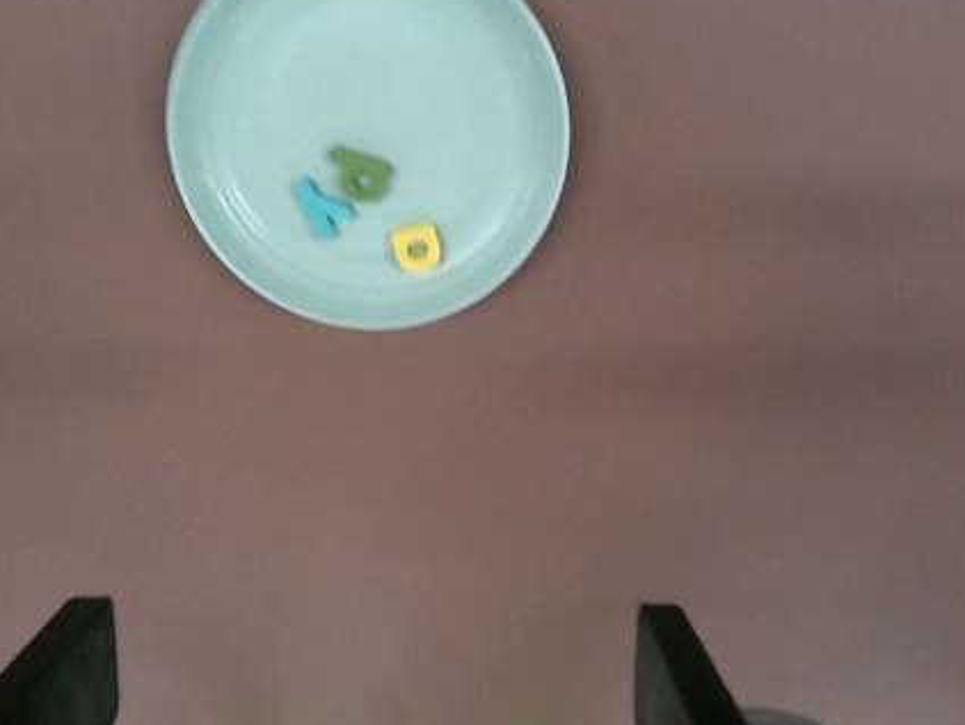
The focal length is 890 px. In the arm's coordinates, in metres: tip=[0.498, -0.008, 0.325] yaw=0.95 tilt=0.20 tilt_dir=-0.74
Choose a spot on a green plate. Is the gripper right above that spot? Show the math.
Green plate: at (373, 40)
Going straight down, the gripper lands at: (430, 224)
Offset right in the picture ~ -0.027 m
Offset up in the picture ~ 0.094 m
Picture right, in the arm's axes = (cos(yaw), sin(yaw)) = (cos(0.95), sin(0.95)) = (0.582, 0.813)
Picture up, in the arm's axes = (-sin(yaw), cos(yaw)) = (-0.813, 0.582)
Move = offset right * picture right + offset up * picture up = -0.027 * (0.582, 0.813) + 0.094 * (-0.813, 0.582) = (-0.092, 0.033) m
New position = tip + move = (0.498, -0.008) + (-0.092, 0.033) = (0.406, 0.025) m
Length of the move = sqrt((-0.092)**2 + 0.033**2) = 0.098 m
Lined up (within 0.02 m)? 0.098 >= 0.02, so no
